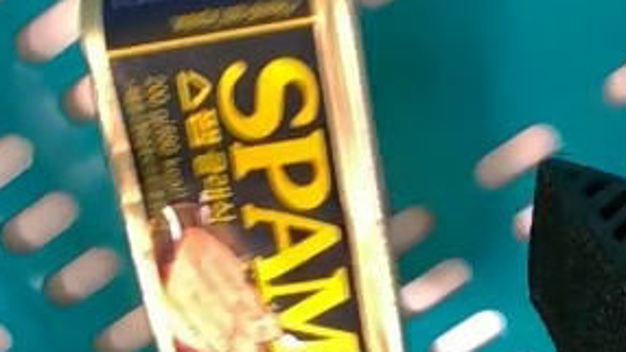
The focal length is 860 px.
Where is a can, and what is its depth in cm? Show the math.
Location: (244, 178)
Edges: (120, 205), (376, 156)
Size in pixels = sqrt((376 - 120)^2 + (205 - 156)^2) = 261 px
Real size ≈ 5.0 cm
Depth = focal length * real size / size in pixels = 860 * 5.0 / 261 = 16.5 cm
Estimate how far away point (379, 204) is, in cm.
16.4
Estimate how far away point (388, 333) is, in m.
0.170
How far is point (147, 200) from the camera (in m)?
0.165
